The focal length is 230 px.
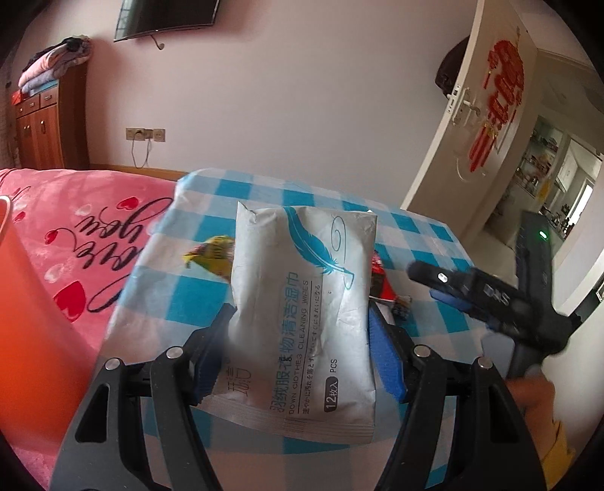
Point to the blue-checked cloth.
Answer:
(427, 287)

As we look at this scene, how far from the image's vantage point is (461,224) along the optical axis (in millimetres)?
1379

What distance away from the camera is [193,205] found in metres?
0.315

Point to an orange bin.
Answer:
(34, 302)

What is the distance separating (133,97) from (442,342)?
183.8cm

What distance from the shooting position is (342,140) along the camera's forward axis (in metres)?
1.289

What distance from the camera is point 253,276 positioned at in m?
0.108

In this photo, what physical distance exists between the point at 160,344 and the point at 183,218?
179 millimetres

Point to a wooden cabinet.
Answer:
(45,125)

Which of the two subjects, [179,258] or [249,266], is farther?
[179,258]

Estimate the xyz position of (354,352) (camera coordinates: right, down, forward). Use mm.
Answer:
(25, 48, 97)

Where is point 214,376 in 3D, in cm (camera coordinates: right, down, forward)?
(-3.3, 5.1, 7.8)

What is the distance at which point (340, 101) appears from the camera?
1.124 meters

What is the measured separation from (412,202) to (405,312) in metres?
0.995

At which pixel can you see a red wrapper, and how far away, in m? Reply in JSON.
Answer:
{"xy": [379, 280], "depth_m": 0.233}

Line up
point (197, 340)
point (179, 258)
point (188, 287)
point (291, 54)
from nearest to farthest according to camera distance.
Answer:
point (197, 340)
point (188, 287)
point (179, 258)
point (291, 54)

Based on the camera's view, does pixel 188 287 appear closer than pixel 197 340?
No

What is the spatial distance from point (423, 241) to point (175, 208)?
438mm

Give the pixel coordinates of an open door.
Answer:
(487, 113)

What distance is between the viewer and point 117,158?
1.255m

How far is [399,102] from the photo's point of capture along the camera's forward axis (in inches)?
43.18

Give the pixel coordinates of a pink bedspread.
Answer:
[94, 223]

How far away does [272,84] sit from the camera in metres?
1.056
